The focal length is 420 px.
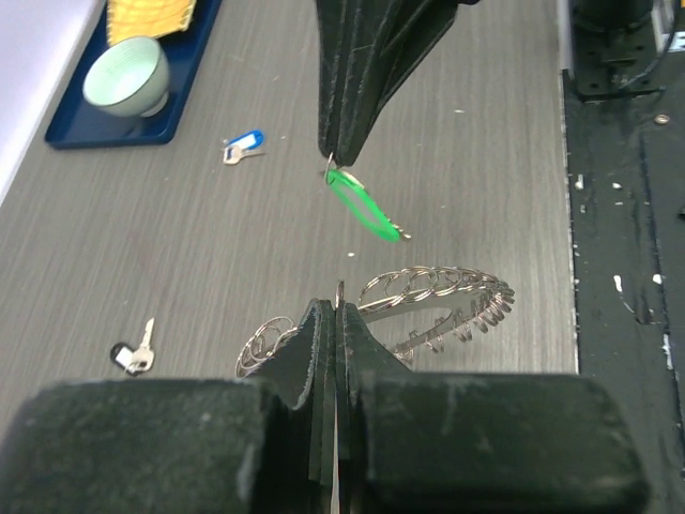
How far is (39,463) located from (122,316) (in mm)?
465

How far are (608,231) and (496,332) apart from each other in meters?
0.126

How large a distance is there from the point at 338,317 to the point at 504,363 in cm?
24.7

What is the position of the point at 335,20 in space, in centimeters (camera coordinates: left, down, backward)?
(0.3, -7.6, -13.2)

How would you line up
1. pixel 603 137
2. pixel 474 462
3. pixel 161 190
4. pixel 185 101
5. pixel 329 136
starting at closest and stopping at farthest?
pixel 474 462 < pixel 329 136 < pixel 603 137 < pixel 161 190 < pixel 185 101

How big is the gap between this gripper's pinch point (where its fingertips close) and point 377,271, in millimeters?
238

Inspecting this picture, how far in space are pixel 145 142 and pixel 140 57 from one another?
111mm

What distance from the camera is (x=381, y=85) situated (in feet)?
0.510

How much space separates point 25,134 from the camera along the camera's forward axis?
0.621 metres

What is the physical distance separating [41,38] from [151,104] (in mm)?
311

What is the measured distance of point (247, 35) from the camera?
56.3 centimetres

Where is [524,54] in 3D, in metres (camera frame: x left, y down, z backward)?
(-0.189, -0.213, -0.433)

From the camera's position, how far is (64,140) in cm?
57.9

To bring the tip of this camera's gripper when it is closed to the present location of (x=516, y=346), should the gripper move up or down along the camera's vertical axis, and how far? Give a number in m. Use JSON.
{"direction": "down", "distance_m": 0.050}

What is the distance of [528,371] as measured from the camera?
0.320 metres

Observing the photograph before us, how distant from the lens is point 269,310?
399 millimetres

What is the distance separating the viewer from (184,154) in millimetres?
509

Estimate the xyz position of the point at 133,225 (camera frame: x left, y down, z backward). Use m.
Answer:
(0.246, -0.040, -0.488)

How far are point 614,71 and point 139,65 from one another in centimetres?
54.1

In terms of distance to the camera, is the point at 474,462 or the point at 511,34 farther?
the point at 511,34

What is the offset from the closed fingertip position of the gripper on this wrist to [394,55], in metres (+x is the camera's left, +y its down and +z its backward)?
(-0.022, -0.093, -0.005)

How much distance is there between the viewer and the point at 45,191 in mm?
555

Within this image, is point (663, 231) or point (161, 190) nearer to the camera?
point (663, 231)

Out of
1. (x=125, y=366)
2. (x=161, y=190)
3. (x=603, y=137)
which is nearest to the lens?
(x=603, y=137)

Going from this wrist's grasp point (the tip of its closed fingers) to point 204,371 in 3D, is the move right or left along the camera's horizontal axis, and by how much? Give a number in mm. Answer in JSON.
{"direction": "left", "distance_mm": 126}

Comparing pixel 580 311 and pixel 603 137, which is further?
pixel 603 137

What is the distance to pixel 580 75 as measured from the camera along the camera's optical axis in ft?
1.301
